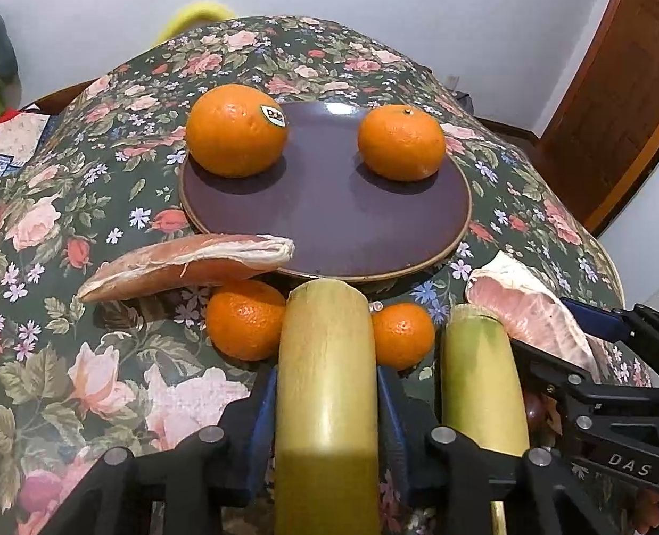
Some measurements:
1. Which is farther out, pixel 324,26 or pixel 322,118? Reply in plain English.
Pixel 324,26 is the farther one.
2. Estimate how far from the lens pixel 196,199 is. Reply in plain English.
I'd estimate 179 millimeters.
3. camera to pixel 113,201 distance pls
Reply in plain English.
Estimated at 175 millimeters.
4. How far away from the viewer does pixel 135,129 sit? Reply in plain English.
It's about 300 millimeters away.
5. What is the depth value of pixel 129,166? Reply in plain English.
That's 200 millimeters.
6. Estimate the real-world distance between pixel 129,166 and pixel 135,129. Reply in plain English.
Best guess: 149 millimeters.
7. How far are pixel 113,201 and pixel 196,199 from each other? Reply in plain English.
They're about 61 millimeters apart.
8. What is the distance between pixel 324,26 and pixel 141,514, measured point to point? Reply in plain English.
693 millimeters or so.
